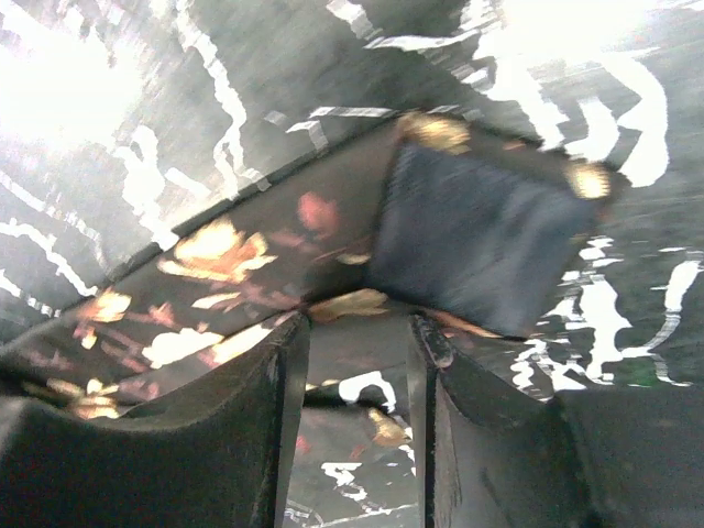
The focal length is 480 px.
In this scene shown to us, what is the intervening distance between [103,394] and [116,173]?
4.38 inches

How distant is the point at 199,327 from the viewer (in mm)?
168

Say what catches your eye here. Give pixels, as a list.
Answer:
- tie (210, 264)

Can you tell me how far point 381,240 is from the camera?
0.439 feet

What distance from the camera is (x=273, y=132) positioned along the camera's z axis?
120mm

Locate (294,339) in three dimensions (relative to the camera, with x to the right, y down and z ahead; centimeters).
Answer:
(-1.5, 2.0, 12.7)

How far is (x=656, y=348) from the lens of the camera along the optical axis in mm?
152

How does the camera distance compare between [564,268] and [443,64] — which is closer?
[443,64]

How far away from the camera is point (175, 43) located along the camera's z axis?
0.358 feet

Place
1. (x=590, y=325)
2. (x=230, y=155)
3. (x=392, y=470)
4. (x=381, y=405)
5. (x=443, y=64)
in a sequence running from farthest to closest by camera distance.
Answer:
(x=392, y=470) → (x=381, y=405) → (x=590, y=325) → (x=230, y=155) → (x=443, y=64)

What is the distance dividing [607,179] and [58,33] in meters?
0.134

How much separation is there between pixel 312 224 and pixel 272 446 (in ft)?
0.195

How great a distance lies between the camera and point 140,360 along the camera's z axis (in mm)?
184

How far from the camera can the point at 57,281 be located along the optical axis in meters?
0.163

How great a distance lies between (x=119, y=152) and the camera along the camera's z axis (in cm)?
12.9

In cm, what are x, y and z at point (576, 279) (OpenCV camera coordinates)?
(6.7, 0.5, 13.8)

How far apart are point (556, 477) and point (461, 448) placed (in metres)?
0.023

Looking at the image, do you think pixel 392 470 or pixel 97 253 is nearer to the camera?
pixel 97 253
